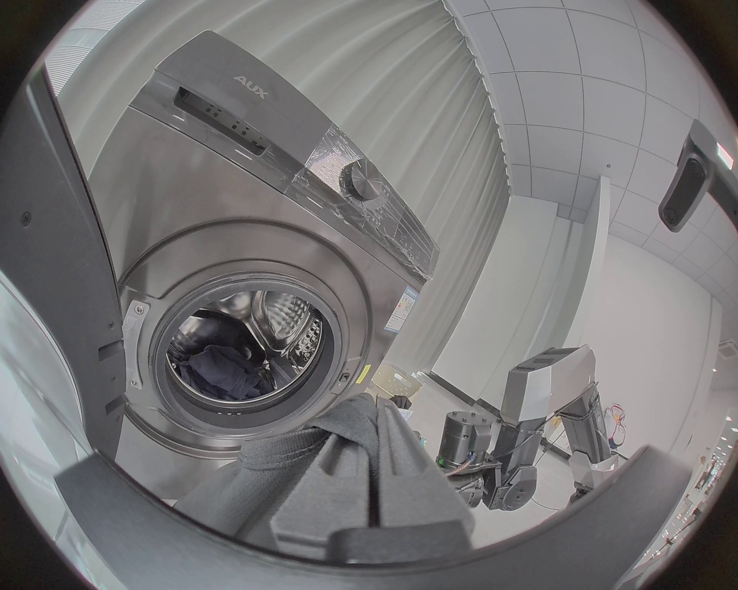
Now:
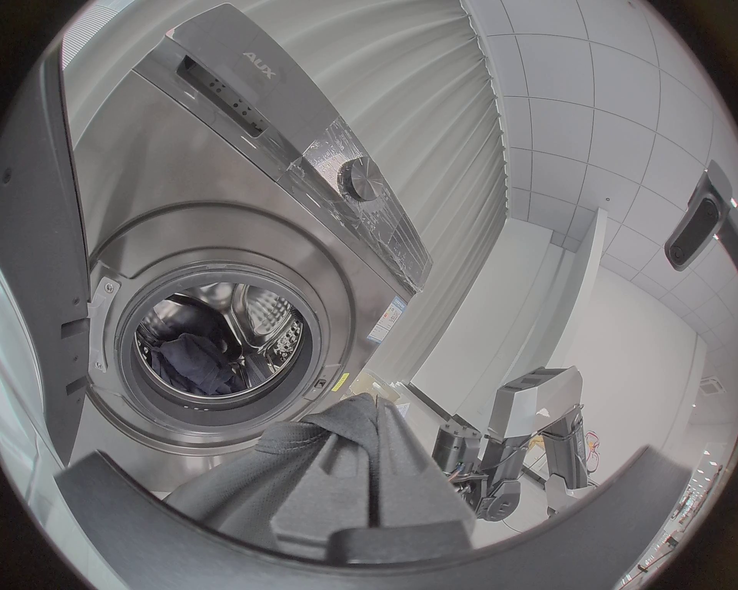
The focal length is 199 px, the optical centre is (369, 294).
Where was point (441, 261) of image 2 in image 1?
[449, 246]
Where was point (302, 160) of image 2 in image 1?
[305, 171]
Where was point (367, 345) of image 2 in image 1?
[384, 338]
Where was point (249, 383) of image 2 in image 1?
[276, 385]
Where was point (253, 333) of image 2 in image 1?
[274, 338]
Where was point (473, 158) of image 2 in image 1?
[468, 140]
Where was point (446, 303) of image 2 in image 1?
[459, 288]
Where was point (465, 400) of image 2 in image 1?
[487, 384]
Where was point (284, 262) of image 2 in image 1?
[300, 266]
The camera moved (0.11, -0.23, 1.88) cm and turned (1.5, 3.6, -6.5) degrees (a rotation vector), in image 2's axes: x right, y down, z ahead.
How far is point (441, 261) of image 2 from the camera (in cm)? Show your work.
In image 1: (449, 246)
Lens distortion: small
Without the rotation = (449, 246) rotated by (-1.5, -3.6, 6.5) degrees = (439, 261)
Shift in x = 439 − 441 = -2 px, too small to triangulate
Depth by eye ≈ 158.1 cm
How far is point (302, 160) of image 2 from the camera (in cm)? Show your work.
In image 1: (305, 171)
Lens distortion: too large to triangulate
Depth by eye ≈ 18.3 cm
